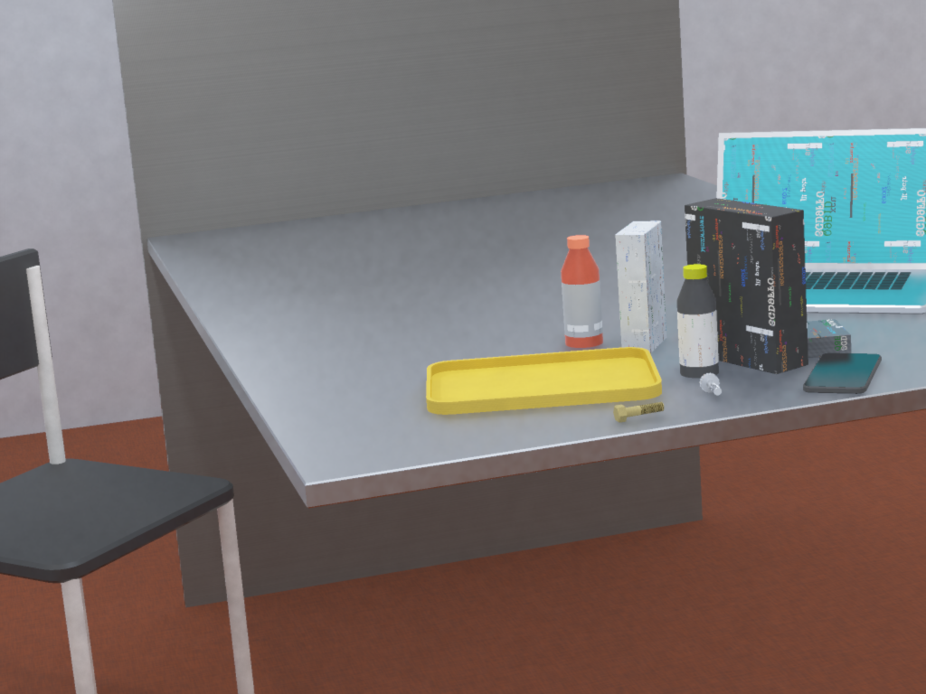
Input: Estimate how far from the lens the bottle at (581, 295) is.
Output: 2.57 m
Input: Estimate how far from the lens the laptop at (843, 209) is.
Output: 2.89 m
Input: Estimate how far from the lens the bolt at (710, 383) is.
Output: 2.31 m
Input: Estimate how far from the lens the spot at (607, 280) is.
Output: 2.99 m
Input: Estimate how far from the lens the spot at (892, 234) is.
Output: 2.86 m
